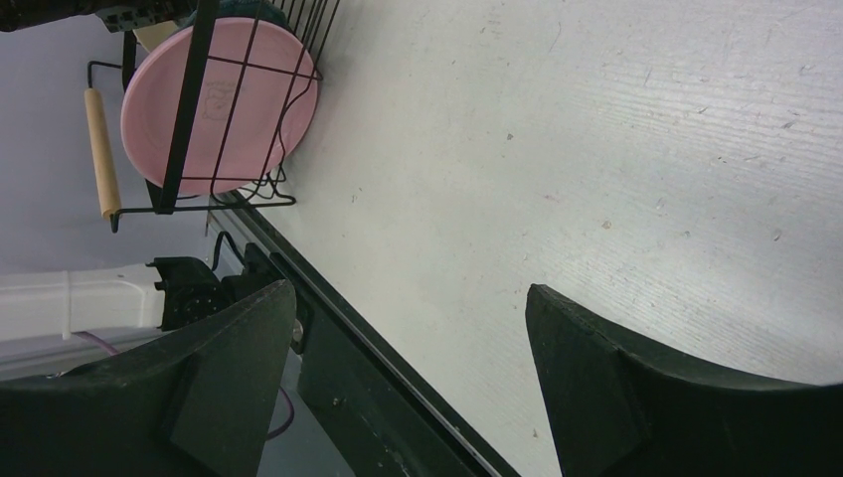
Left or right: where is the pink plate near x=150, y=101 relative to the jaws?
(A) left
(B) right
(A) left

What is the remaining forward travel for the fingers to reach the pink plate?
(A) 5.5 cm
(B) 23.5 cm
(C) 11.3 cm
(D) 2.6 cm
(B) 23.5 cm

